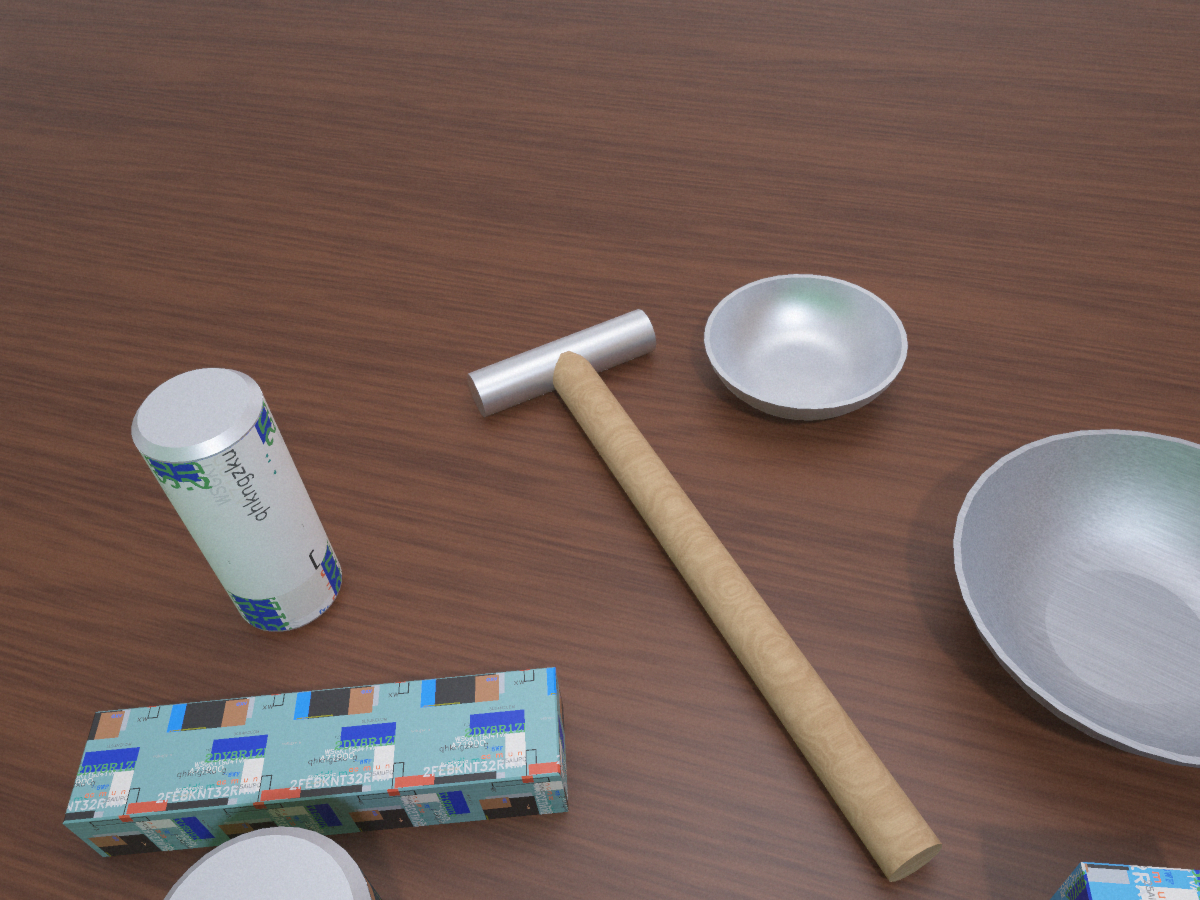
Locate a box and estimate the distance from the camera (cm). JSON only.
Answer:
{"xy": [322, 762], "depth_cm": 40.1}

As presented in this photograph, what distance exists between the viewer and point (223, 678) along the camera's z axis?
47.4 cm

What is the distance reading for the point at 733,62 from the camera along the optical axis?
32.82 inches

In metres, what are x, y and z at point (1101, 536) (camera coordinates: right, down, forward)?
(0.243, 0.042, 0.482)

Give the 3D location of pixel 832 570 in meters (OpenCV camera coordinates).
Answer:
(0.115, 0.059, 0.491)

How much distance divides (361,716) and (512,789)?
70mm

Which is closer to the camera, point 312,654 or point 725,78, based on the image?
point 312,654

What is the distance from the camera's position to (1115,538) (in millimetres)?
481

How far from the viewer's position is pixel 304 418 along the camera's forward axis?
58.7cm

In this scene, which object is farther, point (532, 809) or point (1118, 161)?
point (1118, 161)

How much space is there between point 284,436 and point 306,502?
0.444ft

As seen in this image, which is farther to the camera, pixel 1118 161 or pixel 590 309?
pixel 1118 161

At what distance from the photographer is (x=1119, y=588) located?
1.537ft

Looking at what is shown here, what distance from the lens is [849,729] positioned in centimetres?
41.0

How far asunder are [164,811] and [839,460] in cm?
36.1

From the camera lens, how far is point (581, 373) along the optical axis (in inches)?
22.03

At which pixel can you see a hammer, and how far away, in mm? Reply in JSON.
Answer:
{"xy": [716, 581], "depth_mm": 462}

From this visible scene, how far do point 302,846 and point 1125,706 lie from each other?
1.122 ft

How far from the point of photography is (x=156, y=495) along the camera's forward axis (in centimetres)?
55.4
